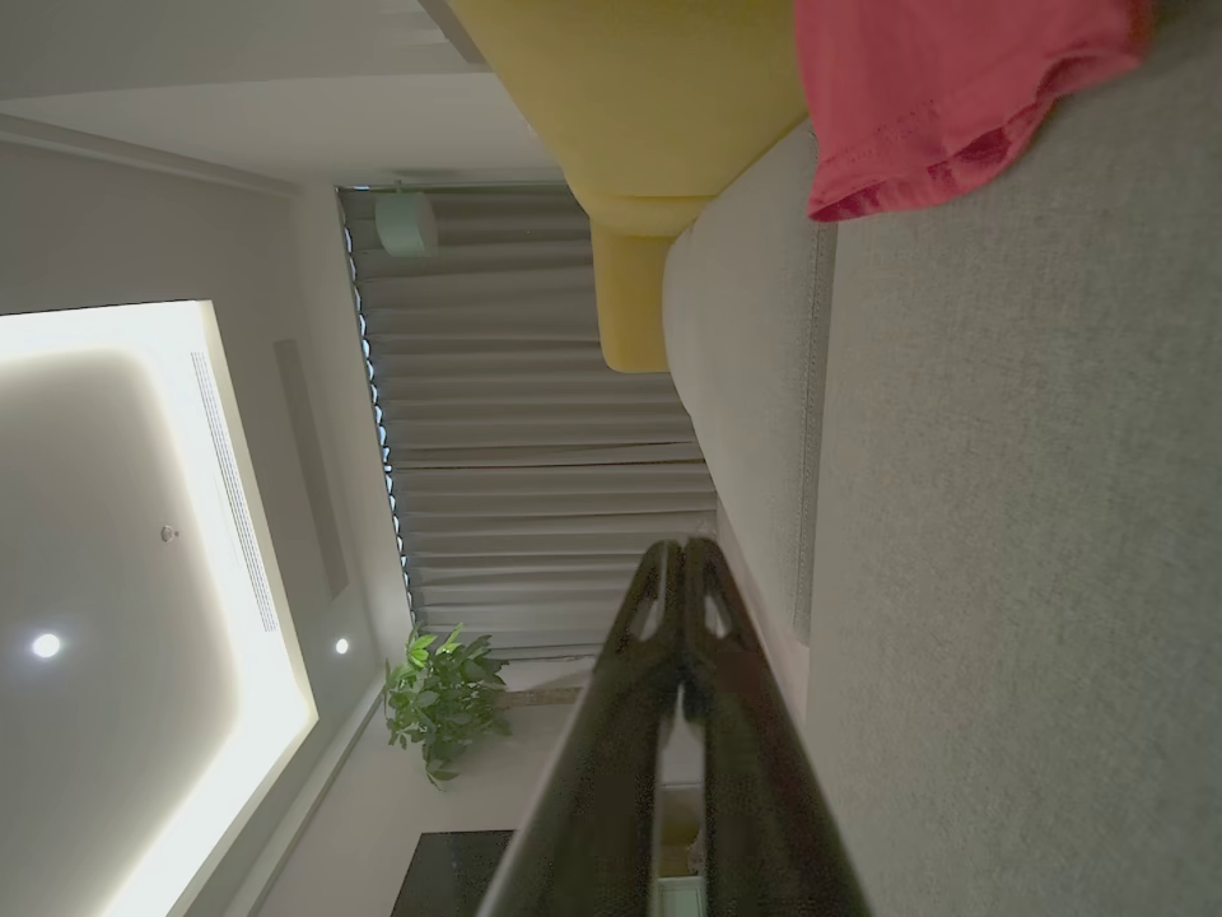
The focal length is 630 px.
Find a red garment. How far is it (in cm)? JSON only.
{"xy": [933, 74], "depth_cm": 17.2}
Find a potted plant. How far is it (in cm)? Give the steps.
Position in the image: (447, 685)
Endpoints: (388, 711), (496, 703)
Span in pixels = sqrt((496 - 388)**2 + (711 - 703)**2) = 108 px
True span ~ 57.3 cm
Depth = focal length * true span / span in pixels = 630 * 57.3 / 108 = 334.2 cm
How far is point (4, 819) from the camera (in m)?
1.66
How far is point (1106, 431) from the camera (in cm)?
14.6
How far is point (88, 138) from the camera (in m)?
1.90
